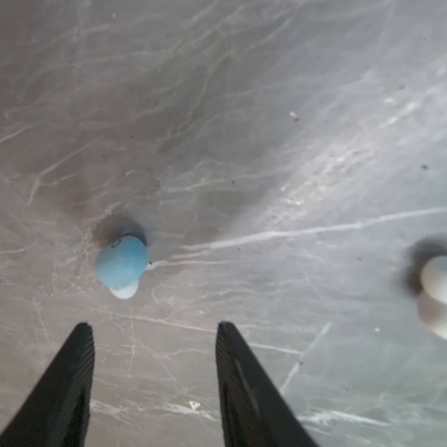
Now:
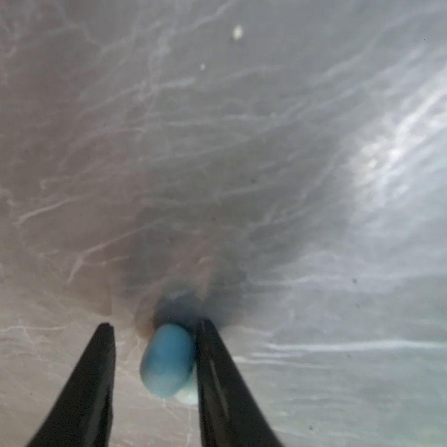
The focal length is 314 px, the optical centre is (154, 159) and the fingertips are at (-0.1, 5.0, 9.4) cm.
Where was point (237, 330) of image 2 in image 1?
[159, 235]
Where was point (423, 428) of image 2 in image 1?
[299, 310]
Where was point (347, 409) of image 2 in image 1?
[245, 300]
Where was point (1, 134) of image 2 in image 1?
out of view
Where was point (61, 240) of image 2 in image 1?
[22, 164]
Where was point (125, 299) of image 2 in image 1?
[73, 215]
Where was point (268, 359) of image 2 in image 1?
[184, 260]
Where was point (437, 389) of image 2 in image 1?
[301, 272]
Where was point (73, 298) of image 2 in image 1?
[34, 218]
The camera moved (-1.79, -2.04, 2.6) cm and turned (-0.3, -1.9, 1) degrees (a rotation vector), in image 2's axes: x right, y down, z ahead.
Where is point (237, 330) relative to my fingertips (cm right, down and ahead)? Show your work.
In image 1: (159, 235)
Lens distortion: small
Corrected for the turn = (159, 235) rotated by (0.3, 1.9, -1) degrees = (171, 233)
Disparity in y = 233 - 330 = -97 px
Pixels from centre = 233 - 159 = 74 px
Depth = (focal length · move down - pixels from centre · move ahead) / disparity = (314 · (-2.04) - 74 · 2.6) / (-97) = (-640.56 - 192.4) / (-97) = -832.96 / (-97) = 8.6 cm
Right of the camera ≈ 2.3 cm
Down from the camera ≈ 4.4 cm
Offset = (right, down, depth) - fingertips = (2.3, 4.4, 8.6) - (-0.1, 5.0, 9.4) = (2.4, -0.6, -0.8) cm
Would the fingertips close on that exact spot? maybe
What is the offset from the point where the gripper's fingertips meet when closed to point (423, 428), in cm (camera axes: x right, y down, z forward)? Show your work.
In image 1: (299, 310)
Lens distortion: small
Corrected for the turn = (299, 310) rotated by (0.3, 1.9, -1) degrees = (314, 308)
Disparity in y = 308 - 428 = -120 px
Pixels from centre = 308 - 159 = 149 px
Depth = (focal length · move down - pixels from centre · move ahead) / disparity = (314 · (-2.04) - 149 · 2.6) / (-120) = (-640.56 - 387.4) / (-120) = -1027.96 / (-120) = 8.6 cm
Right of the camera ≈ 7.4 cm
Down from the camera ≈ 6.9 cm
Offset = (right, down, depth) - fingertips = (7.4, 6.9, 8.6) - (-0.1, 5.0, 9.4) = (7.5, 1.9, -0.8) cm
Would the fingertips close on that exact spot? no
